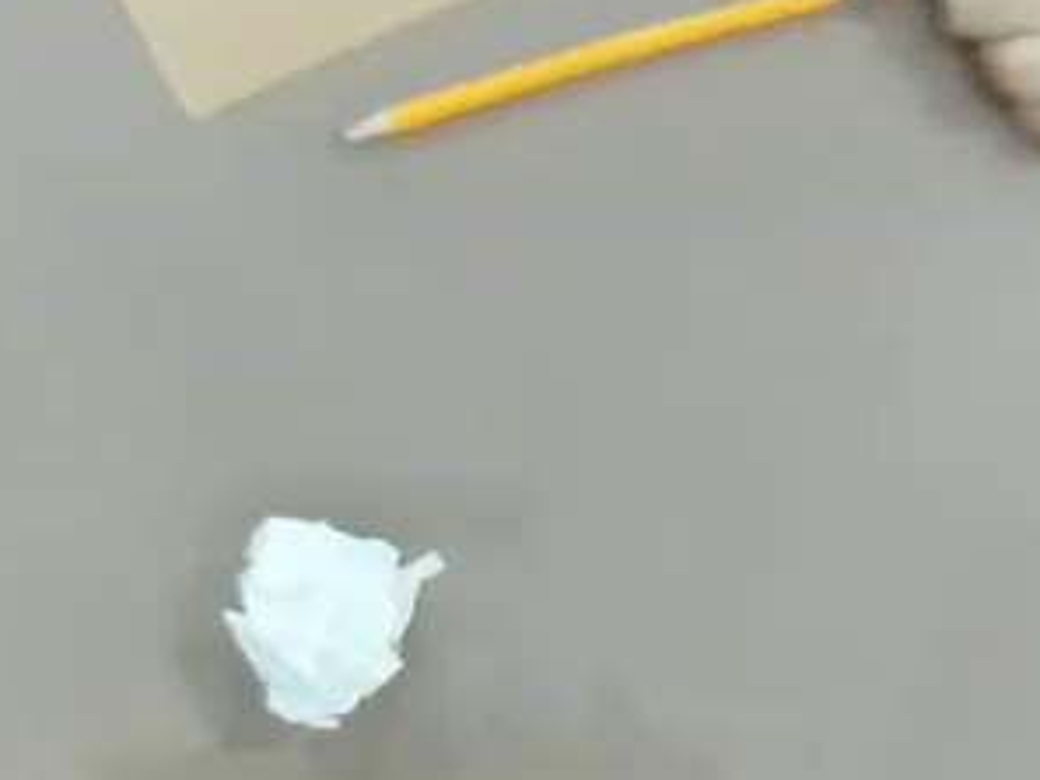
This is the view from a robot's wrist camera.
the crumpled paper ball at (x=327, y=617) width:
4.3 cm
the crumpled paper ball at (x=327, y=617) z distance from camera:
30.5 cm
